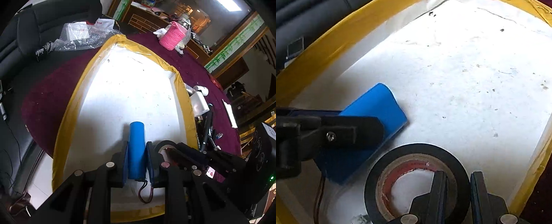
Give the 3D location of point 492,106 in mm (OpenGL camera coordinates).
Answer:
(61, 5, -164)

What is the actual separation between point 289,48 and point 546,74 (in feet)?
2.776

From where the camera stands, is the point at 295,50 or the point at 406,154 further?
the point at 295,50

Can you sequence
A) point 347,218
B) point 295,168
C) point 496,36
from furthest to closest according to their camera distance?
point 496,36 → point 347,218 → point 295,168

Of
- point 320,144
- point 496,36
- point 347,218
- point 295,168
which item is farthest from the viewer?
point 496,36

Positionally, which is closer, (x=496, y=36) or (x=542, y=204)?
(x=542, y=204)

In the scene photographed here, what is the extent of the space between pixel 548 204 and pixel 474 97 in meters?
0.100

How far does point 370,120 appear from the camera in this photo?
0.130m

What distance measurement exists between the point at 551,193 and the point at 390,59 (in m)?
0.180

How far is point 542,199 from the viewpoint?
0.391ft

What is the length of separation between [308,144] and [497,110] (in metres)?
0.134

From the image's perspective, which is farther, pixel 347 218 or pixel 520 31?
pixel 520 31

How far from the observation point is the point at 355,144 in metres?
0.123

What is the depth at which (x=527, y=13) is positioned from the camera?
0.680 feet

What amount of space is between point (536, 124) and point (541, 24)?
0.426 feet

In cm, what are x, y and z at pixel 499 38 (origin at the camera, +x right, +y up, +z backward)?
(8.8, 8.0, -21.3)

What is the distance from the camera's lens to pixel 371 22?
20.2 centimetres

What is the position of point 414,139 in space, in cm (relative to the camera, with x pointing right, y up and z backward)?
(0.0, -1.9, -15.6)

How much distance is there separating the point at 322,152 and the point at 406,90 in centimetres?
8.9

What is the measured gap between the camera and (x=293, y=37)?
0.820 meters

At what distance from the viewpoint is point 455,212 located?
10.7 cm

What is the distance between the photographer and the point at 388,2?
206mm

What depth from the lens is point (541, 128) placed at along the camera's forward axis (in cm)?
14.7
